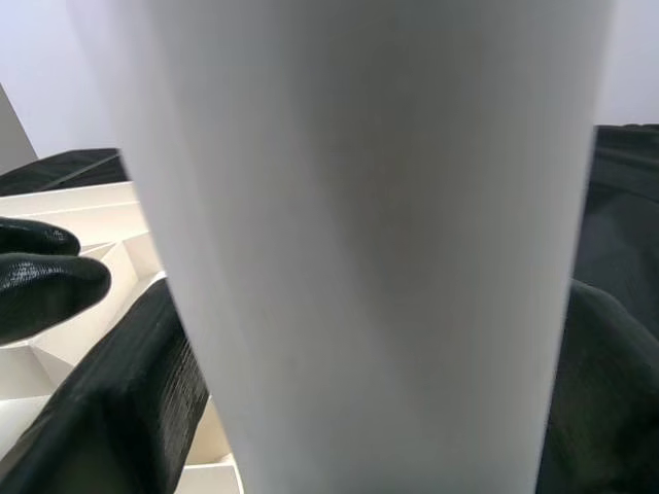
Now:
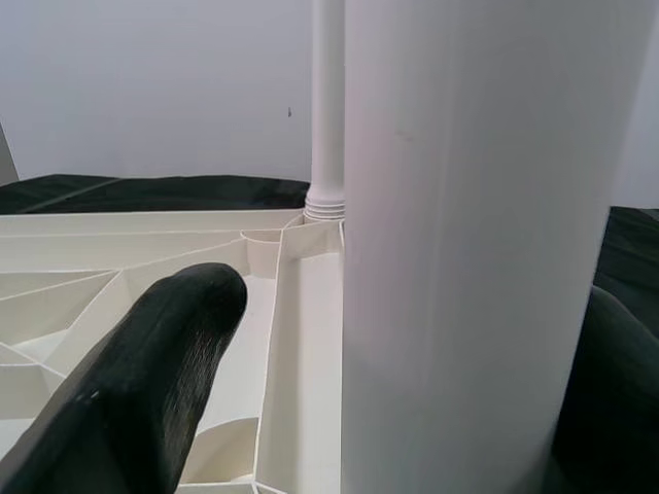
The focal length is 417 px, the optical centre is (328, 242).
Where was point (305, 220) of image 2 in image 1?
hidden
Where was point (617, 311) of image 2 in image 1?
on the gripper
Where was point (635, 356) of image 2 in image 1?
on the gripper
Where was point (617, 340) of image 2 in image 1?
on the gripper
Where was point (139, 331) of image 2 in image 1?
on the gripper
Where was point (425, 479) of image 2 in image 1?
out of view
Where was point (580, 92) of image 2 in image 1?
out of view
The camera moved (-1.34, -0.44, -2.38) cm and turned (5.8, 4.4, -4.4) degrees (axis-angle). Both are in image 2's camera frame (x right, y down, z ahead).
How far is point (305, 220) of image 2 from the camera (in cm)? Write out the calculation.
Match in image 1: hidden, so can't triangulate
Depth by eye ≈ 39.1 cm
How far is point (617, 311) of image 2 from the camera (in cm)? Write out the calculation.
Match in image 1: it moves with the camera, so can't triangulate
Depth by eye ≈ 6.7 cm
